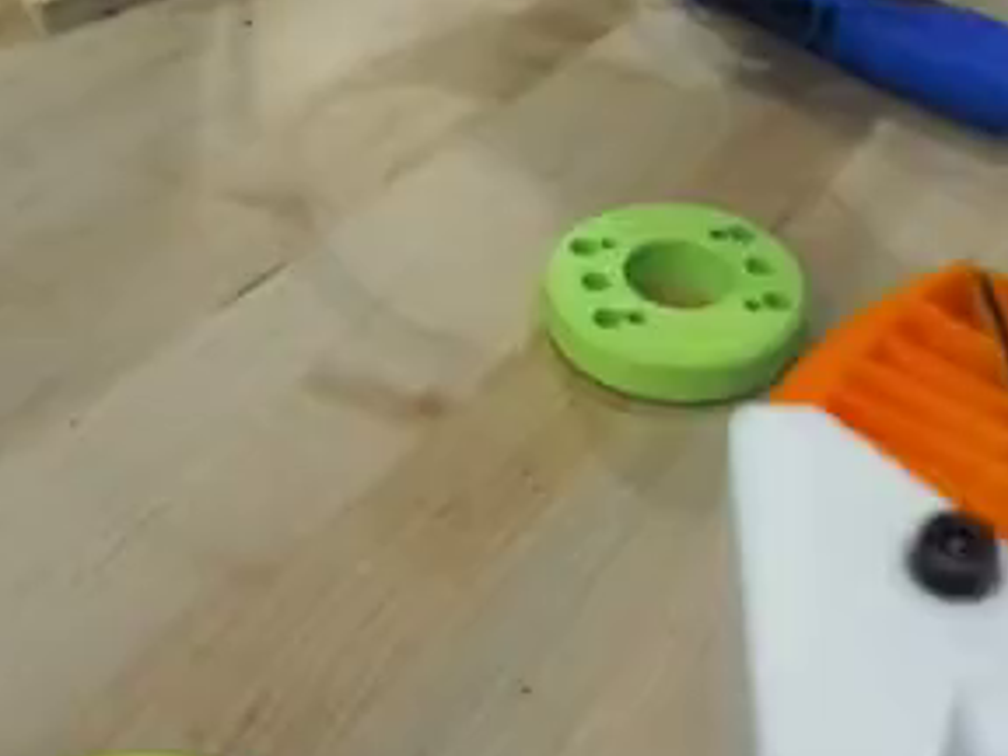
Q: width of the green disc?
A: I'd say 8.6 centimetres.
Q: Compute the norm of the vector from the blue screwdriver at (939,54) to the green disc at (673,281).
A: Best guess: 18.0 centimetres.
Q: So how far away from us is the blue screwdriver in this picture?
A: Its depth is about 55.0 centimetres.
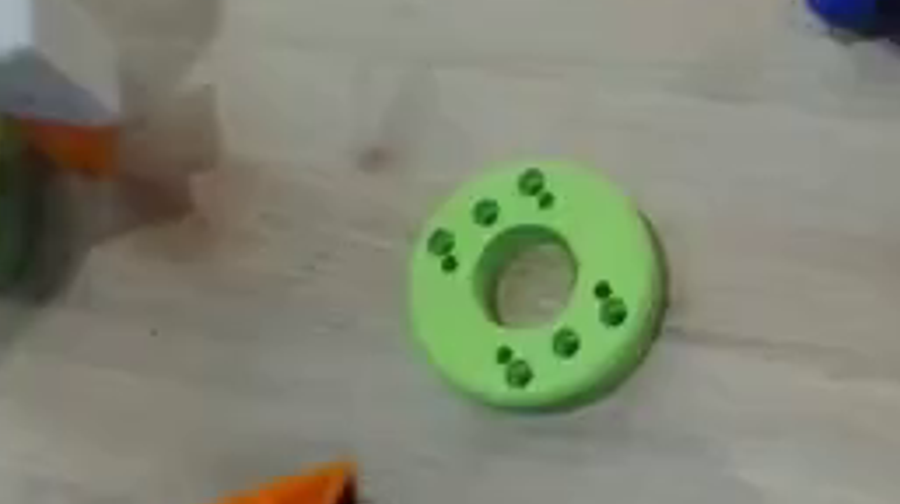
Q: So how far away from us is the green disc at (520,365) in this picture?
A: Its depth is about 43.8 centimetres.
